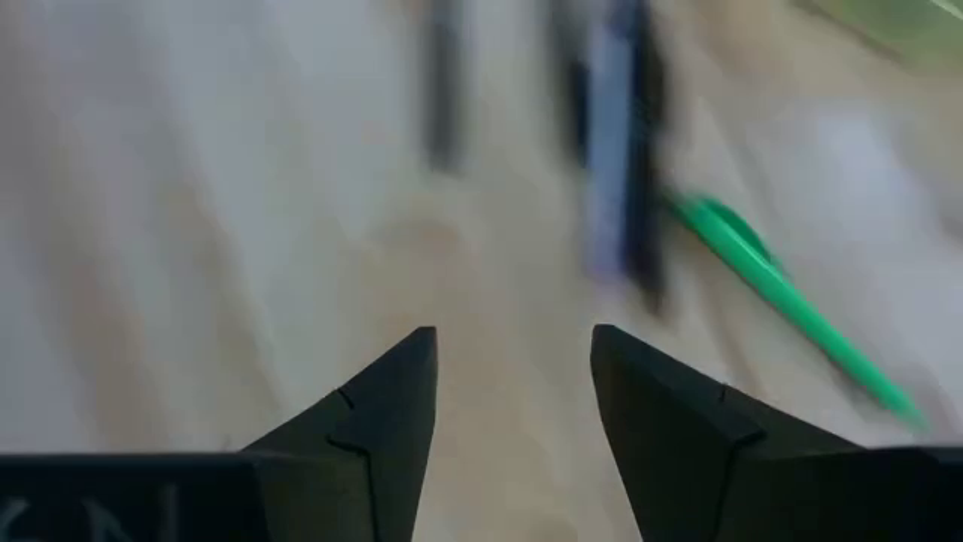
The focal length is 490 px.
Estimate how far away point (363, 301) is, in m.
0.202
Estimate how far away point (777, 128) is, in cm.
22.2
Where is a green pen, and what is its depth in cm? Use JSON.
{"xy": [783, 294], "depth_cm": 21.4}
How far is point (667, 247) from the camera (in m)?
0.213
